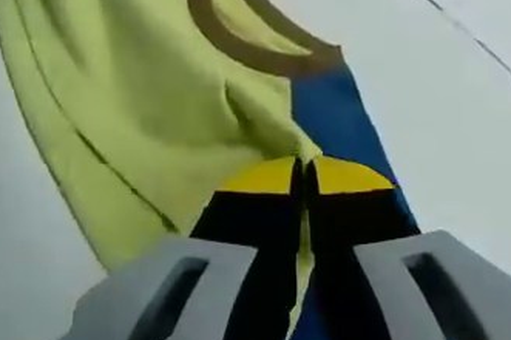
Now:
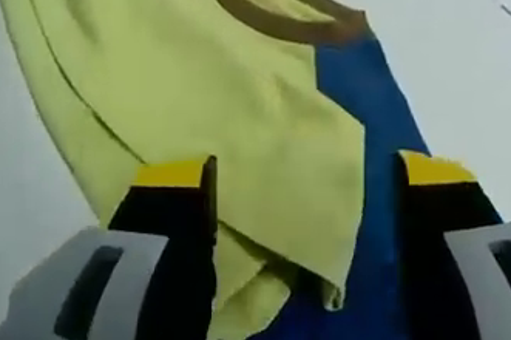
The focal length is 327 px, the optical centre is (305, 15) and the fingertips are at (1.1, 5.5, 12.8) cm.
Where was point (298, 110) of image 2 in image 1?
[272, 139]
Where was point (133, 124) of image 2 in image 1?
[115, 144]
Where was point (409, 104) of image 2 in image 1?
[380, 138]
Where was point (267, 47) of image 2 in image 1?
[246, 77]
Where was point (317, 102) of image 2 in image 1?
[290, 132]
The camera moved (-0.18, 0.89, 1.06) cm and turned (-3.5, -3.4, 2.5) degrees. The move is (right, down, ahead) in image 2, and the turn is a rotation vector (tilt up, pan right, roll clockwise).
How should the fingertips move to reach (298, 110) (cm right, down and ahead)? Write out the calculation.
In image 1: (272, 139)
Lens distortion: small
Without the rotation = (272, 139) rotated by (3.5, 3.4, -2.5) degrees = (297, 117)
Shift in y = 117 - 110 = 7 px, too small to triangulate
Depth ≈ 15.7 cm
Right of the camera = (x - centre x) × depth / focal length = (298 - 305) × 15.7 / 327 = -0.3 cm
Down from the camera = (y - centre y) × depth / focal length = (110 - 15) × 15.7 / 327 = 4.6 cm
Offset = (right, down, depth) - fingertips = (-0.3, 4.6, 15.7) - (1.1, 5.5, 12.8) = (-1.4, -0.9, 2.9) cm
If I closed now, would that point be between the fingertips? no
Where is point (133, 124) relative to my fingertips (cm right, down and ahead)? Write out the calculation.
In image 1: (115, 144)
Lens distortion: too large to triangulate
Depth ≈ 14.6 cm
Right of the camera ≈ -8.9 cm
Down from the camera ≈ 5.7 cm
Offset = (right, down, depth) - fingertips = (-8.9, 5.7, 14.6) - (1.1, 5.5, 12.8) = (-10.0, 0.2, 1.8) cm
If I closed now, would that point be between the fingertips? no
